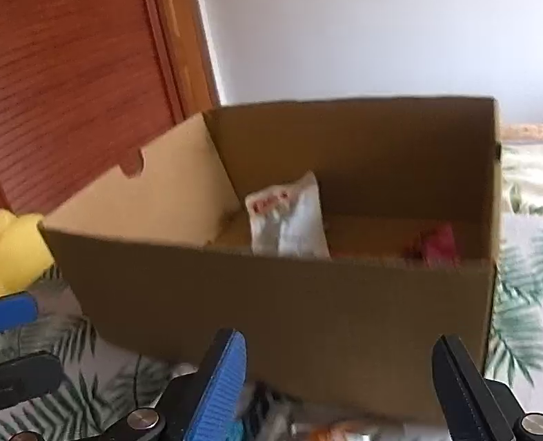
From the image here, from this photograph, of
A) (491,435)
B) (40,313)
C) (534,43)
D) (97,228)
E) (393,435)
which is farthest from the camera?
(534,43)

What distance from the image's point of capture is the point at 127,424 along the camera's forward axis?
0.08 metres

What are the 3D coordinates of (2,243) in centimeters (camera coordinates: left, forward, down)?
(52.2, 69.8, 4.1)

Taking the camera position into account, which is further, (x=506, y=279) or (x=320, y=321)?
(x=506, y=279)

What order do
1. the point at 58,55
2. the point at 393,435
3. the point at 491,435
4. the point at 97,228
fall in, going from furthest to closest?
the point at 58,55, the point at 97,228, the point at 393,435, the point at 491,435

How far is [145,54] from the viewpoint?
3.931 feet

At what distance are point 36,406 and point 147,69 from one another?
1.13 m

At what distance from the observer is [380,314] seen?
0.573ft

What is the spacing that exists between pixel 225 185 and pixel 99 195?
0.546ft

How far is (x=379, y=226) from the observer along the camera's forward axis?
400 millimetres

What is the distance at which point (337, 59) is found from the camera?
1996 mm

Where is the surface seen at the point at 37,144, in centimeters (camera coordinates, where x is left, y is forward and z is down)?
(57.3, 90.9, -18.2)

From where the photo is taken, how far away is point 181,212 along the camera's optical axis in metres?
0.41

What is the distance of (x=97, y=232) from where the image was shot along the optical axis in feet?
1.08

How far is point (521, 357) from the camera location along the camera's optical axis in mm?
228

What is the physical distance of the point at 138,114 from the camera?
1201 millimetres

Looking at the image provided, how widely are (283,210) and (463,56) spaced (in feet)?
5.66

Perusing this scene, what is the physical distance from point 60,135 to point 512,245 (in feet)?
3.33

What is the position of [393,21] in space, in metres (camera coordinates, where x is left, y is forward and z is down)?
(-0.540, 1.766, -0.932)

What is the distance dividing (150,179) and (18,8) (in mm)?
799

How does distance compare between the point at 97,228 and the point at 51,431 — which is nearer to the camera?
the point at 51,431

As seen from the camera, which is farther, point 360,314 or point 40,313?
point 40,313

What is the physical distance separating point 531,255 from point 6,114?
1019 mm
